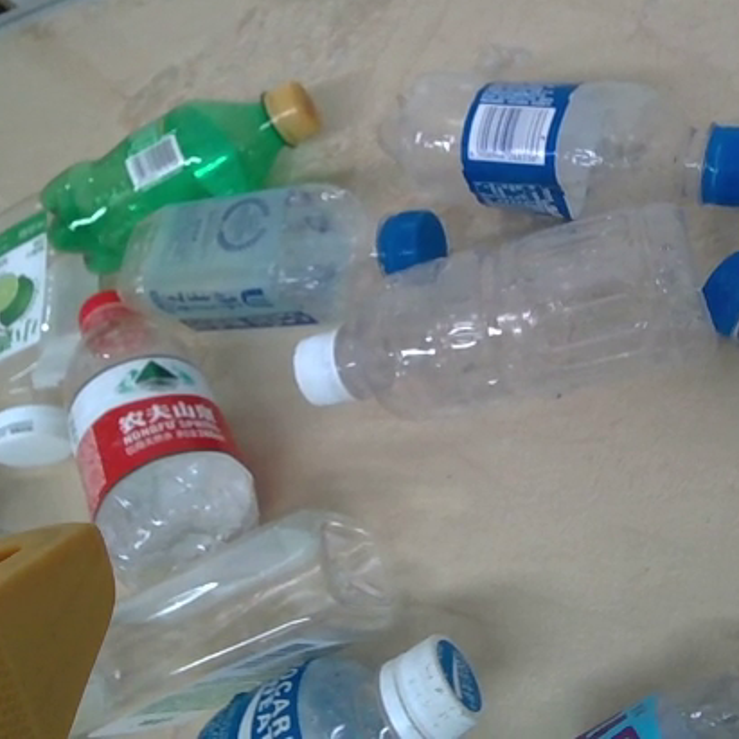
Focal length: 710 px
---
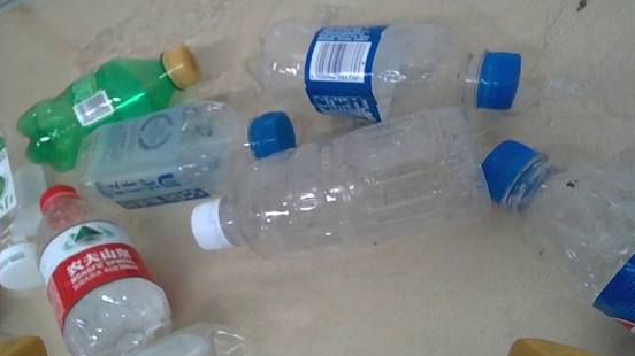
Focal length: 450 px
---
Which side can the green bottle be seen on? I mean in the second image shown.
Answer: left
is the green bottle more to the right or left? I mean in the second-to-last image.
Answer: left
